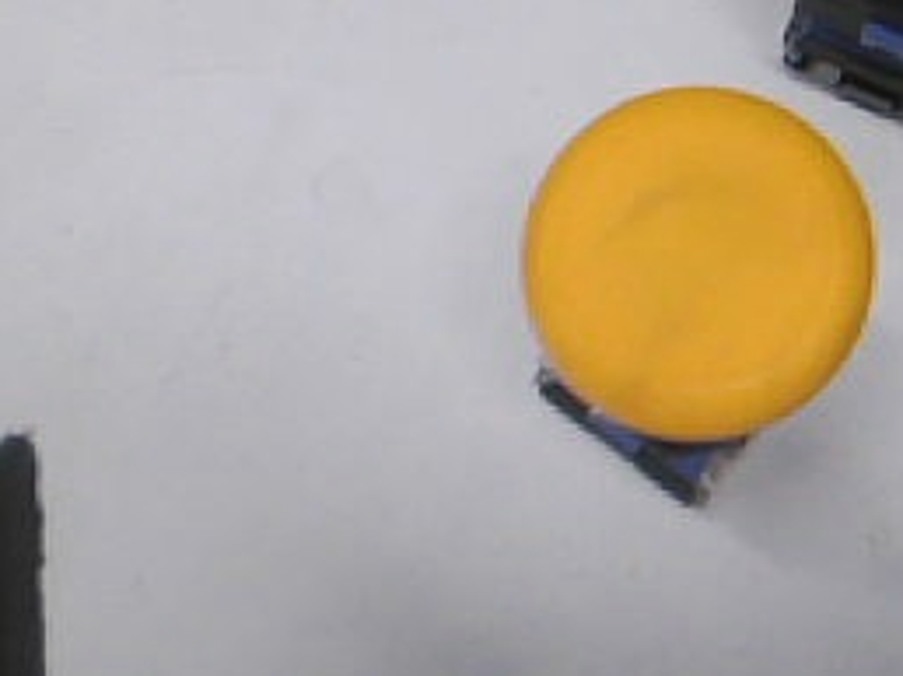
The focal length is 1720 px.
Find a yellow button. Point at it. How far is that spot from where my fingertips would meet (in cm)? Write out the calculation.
Where the fingertips would meet: pixel (601, 640), depth ≈ 11.6 cm
Yellow button: pixel (701, 264), depth ≈ 18.3 cm
Ahead = object depth - fingertip depth = 18.3 - 11.6 = 6.7 cm
Right of the fingertips ≈ 1.0 cm
Down from the fingertips ≈ -2.1 cm
Total distance = √(ahead² + right² + down²) = √(6.7² + 1.0² + (-2.1)²) = 7.1 cm
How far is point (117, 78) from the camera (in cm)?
27.1
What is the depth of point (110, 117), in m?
0.269
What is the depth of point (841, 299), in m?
0.183
